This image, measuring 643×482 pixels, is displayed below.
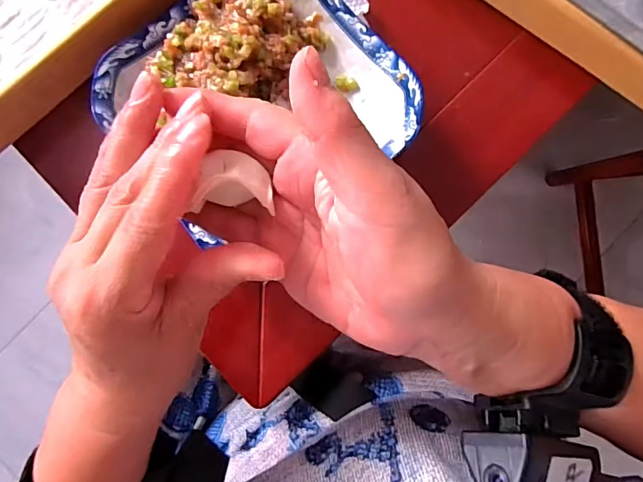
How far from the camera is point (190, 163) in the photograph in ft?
0.593

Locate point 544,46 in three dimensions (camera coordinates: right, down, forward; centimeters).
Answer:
(16.7, -14.6, 33.9)

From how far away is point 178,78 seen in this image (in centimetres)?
28.4

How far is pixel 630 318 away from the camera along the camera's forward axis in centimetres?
22.5

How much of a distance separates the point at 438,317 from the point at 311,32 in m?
0.229

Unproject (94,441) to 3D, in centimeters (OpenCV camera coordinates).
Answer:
(-11.0, 9.6, 22.9)

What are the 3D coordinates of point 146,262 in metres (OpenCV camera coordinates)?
(-0.069, 0.008, 0.182)

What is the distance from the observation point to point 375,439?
26.0 cm

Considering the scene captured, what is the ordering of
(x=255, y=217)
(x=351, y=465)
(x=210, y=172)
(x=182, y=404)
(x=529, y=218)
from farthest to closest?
(x=529, y=218) → (x=182, y=404) → (x=351, y=465) → (x=255, y=217) → (x=210, y=172)

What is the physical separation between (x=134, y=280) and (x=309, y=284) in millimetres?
76

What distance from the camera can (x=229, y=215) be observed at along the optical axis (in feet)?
0.739

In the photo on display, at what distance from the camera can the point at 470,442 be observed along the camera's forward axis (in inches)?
8.61

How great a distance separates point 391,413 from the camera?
27.6 centimetres

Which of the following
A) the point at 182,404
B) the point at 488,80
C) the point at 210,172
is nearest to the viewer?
the point at 210,172

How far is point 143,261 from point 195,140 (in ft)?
0.171

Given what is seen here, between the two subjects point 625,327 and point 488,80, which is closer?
point 625,327

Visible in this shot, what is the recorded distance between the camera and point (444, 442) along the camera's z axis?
0.248 m

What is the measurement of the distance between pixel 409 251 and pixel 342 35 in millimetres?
216

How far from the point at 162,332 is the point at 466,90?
0.893 feet

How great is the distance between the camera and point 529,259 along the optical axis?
1.066m

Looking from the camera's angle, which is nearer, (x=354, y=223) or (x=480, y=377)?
(x=354, y=223)

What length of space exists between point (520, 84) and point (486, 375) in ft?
0.778

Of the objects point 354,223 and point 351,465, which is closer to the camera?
point 354,223
